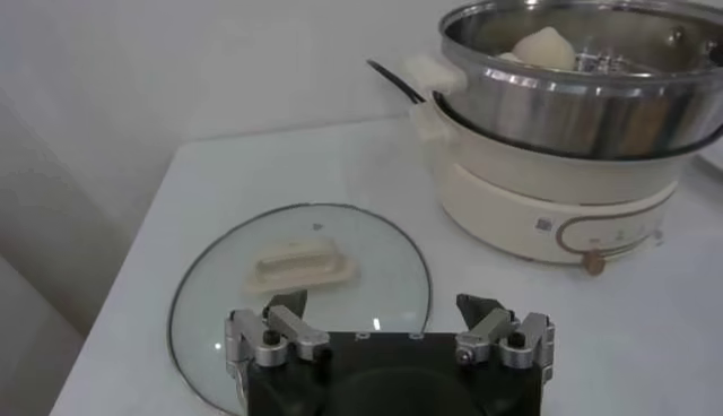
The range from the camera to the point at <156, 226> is 0.493 m.
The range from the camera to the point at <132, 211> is 0.712 m.
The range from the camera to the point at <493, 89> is 0.334 m.
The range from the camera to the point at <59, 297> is 0.797 m.
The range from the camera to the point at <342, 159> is 0.599 m.
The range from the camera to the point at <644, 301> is 0.379 m.
